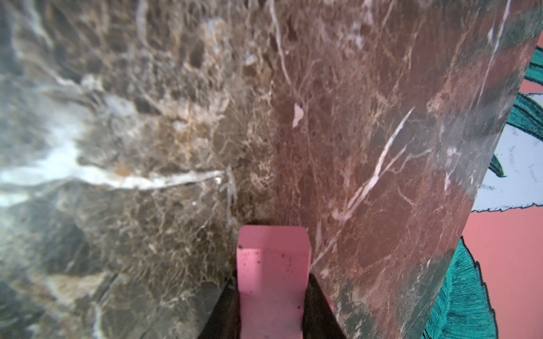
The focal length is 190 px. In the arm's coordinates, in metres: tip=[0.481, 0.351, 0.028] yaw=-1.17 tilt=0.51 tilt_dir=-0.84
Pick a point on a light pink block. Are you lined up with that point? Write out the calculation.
Light pink block: at (273, 258)
Going straight down, the gripper lands at: (270, 282)
Error right in the image ≈ -0.006 m
Error up in the image ≈ 0.025 m
Image right, in the arm's axes = (cos(yaw), sin(yaw)) = (cos(-1.17), sin(-1.17)) = (0.390, -0.921)
Image up, in the arm's axes = (-sin(yaw), cos(yaw)) = (0.921, 0.390)
Move = error right · image right + error up · image up = -0.006 · (0.390, -0.921) + 0.025 · (0.921, 0.390) = (0.021, 0.015) m
Goal = tip + move = (0.481, 0.351) + (0.021, 0.015) = (0.502, 0.366) m
Distance to move = √(0.021² + 0.015²) = 0.026 m
Lined up (within 0.02 m)? 0.026 ≥ 0.02, so no
